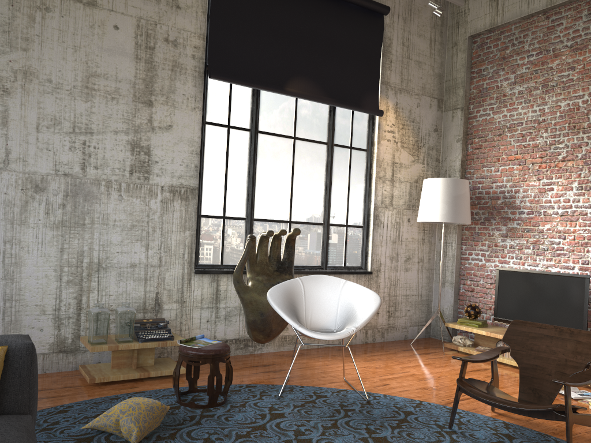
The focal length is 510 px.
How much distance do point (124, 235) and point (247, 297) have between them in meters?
1.38

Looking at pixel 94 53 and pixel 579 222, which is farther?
pixel 579 222

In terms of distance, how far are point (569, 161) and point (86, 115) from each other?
537cm

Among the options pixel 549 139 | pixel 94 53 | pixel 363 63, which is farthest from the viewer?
pixel 363 63

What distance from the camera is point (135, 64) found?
5.14 m

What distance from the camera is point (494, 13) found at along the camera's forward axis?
6.88 metres

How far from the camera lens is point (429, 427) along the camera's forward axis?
3.91 meters

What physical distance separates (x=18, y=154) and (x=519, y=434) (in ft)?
15.8

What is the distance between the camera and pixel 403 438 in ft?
12.0

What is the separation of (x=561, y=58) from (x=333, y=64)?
2.76 metres

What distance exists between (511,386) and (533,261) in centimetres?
188

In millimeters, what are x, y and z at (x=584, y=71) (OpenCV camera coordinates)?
(3356, -1928, 5931)

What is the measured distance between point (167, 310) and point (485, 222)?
14.3 ft

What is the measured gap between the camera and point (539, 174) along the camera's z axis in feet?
20.9

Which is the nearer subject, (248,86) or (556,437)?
(556,437)

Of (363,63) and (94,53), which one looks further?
(363,63)

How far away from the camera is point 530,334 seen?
4228 millimetres

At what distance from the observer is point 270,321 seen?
5361mm

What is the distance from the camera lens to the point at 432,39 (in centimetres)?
739

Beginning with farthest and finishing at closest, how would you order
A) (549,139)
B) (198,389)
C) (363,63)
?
(363,63)
(549,139)
(198,389)

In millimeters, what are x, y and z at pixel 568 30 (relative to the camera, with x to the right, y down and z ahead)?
(3268, -2490, 6130)

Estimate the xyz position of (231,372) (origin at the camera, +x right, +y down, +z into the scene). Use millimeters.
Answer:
(-540, 1143, 4331)

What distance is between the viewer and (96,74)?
16.2 ft
